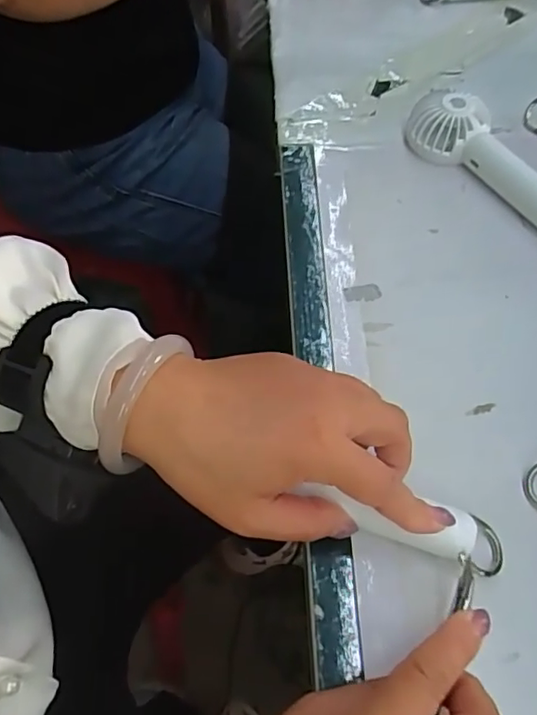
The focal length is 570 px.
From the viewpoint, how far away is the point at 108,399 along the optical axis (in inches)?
9.50

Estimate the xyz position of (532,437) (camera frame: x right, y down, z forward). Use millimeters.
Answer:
(150, 46, 331)

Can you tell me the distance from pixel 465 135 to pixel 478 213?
59 millimetres

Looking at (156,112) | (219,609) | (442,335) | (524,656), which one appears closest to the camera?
(524,656)

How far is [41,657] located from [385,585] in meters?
0.17

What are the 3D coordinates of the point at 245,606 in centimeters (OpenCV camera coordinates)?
(-3.8, 41.4, 92.8)

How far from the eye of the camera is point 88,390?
0.24 metres

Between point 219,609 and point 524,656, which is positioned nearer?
point 524,656

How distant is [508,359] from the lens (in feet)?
1.17

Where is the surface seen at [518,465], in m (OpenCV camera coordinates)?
(0.137, 0.060, 0.320)

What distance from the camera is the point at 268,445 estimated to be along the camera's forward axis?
0.23 metres

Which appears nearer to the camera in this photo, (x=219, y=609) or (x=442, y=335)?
(x=442, y=335)

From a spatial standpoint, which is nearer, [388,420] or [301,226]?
[388,420]

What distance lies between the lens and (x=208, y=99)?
0.74 m

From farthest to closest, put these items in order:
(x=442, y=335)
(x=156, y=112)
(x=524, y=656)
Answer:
1. (x=156, y=112)
2. (x=442, y=335)
3. (x=524, y=656)

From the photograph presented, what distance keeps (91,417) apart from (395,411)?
0.14 metres

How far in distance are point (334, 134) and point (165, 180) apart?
270 mm

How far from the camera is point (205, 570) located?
3.159ft

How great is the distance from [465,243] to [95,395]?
0.28 m

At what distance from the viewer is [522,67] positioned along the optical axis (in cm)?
51.1

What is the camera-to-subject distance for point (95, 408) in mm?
242

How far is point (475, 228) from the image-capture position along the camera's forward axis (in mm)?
410

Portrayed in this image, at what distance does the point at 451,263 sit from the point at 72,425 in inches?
10.63
